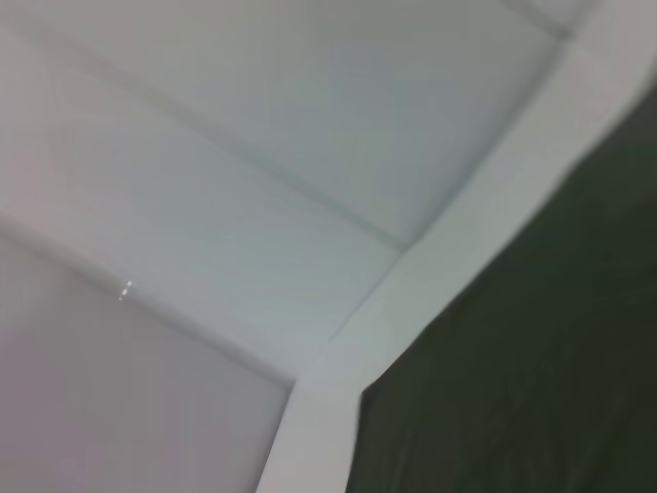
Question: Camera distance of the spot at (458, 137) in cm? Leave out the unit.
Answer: 87.7

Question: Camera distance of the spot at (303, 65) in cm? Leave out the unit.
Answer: 84.6

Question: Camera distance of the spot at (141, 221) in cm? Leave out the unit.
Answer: 100.3

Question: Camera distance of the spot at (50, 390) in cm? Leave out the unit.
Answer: 99.0

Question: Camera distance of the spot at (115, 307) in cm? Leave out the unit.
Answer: 111.3

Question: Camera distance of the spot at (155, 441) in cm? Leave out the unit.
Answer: 102.6

